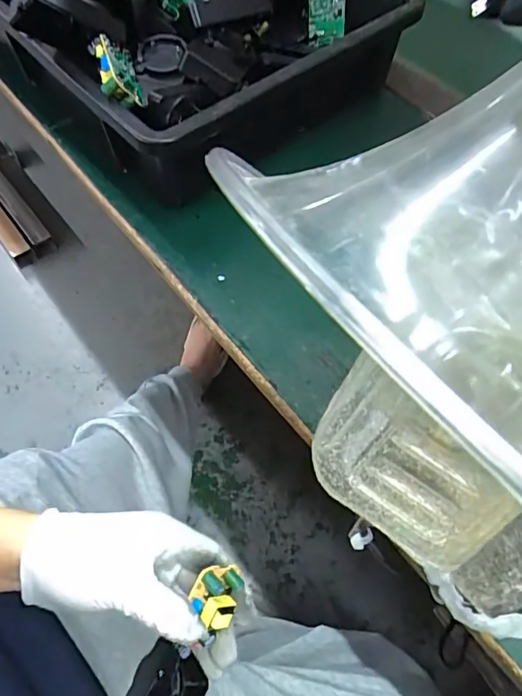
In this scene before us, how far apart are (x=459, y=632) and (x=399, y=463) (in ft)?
1.180

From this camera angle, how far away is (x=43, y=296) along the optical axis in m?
1.216

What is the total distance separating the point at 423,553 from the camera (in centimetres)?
15.3

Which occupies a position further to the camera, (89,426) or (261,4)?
(89,426)

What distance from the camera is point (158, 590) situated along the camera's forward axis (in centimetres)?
29.9

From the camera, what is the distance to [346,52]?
1.293ft

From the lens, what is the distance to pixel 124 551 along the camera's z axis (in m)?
0.311

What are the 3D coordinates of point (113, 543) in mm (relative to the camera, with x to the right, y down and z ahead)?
(-93, 123, 315)

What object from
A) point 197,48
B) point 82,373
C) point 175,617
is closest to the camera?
point 175,617

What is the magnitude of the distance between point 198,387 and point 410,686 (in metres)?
0.631

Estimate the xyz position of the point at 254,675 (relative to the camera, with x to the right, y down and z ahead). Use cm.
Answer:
(-0.6, 29.8, 45.7)

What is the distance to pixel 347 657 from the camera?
20.89 inches

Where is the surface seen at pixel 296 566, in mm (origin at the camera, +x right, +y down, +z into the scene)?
(66, 405, 931)

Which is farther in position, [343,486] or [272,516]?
[272,516]

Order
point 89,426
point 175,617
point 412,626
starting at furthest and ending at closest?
point 412,626 > point 89,426 > point 175,617

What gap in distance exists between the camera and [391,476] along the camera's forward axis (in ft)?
0.494

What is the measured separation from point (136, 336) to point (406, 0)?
83.1cm

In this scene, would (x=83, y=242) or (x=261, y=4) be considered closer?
(x=261, y=4)

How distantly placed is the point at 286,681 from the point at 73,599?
273 millimetres

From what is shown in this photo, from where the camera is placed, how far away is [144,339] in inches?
42.52

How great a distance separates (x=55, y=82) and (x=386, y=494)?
1.370ft

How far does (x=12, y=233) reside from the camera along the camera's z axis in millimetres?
1258

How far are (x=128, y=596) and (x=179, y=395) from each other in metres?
0.634
